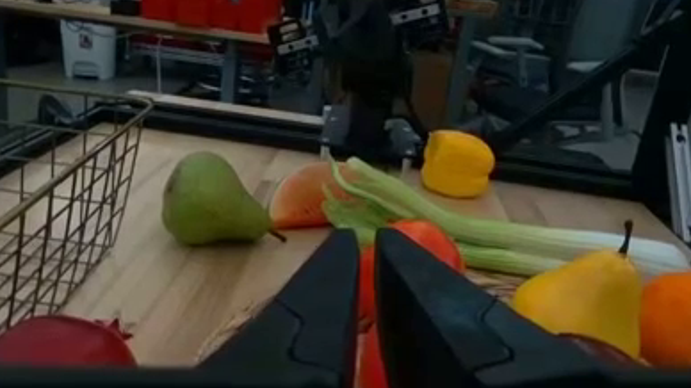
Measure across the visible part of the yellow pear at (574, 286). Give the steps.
Physical span ≈ 6.8 cm
Endpoints: (521, 285), (640, 289)
Span in the image = sqrt((640 - 521)^2 + (289 - 285)^2) = 119 px
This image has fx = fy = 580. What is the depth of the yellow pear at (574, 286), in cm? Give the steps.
Distance from the camera = focal length * physical span / span in the image = 580 * 6.8 / 119 = 33.1 cm
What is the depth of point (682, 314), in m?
0.35
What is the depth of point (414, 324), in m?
0.08
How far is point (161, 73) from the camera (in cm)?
419.7
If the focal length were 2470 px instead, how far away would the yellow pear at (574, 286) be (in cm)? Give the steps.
Distance from the camera = focal length * physical span / span in the image = 2470 * 6.8 / 119 = 141.1 cm
